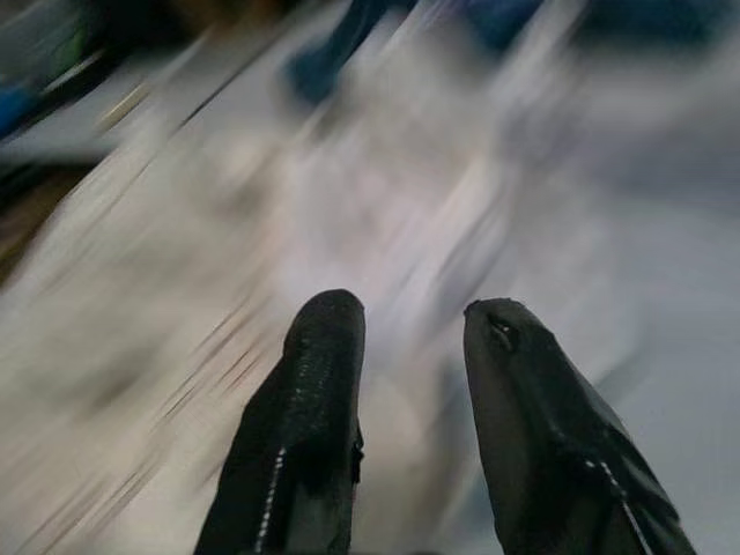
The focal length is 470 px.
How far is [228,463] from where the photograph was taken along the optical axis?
0.06 metres

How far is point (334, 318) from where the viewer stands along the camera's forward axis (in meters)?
0.08

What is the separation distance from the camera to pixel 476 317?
91 millimetres

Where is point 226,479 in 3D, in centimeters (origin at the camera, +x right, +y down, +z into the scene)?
(-1.8, 2.5, 5.8)

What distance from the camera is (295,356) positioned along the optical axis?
0.07 metres

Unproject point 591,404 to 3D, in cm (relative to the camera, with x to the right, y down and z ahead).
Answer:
(3.1, 1.7, 6.3)

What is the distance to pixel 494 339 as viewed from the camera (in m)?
0.08

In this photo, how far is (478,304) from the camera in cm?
9.4

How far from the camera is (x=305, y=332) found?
7.7 cm

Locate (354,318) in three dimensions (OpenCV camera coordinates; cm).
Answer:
(-0.2, 0.7, 8.4)

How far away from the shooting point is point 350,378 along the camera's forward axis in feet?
0.23

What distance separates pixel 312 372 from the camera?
0.218 feet
